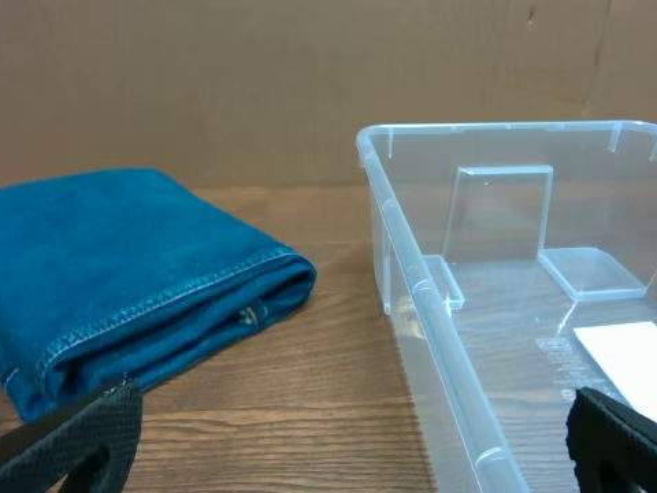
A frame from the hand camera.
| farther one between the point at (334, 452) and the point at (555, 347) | point at (555, 347) |
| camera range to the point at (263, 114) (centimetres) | 57.6 |
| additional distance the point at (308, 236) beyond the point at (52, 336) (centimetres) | 21.9 |
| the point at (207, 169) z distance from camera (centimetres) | 61.2 |
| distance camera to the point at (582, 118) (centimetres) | 59.2 |
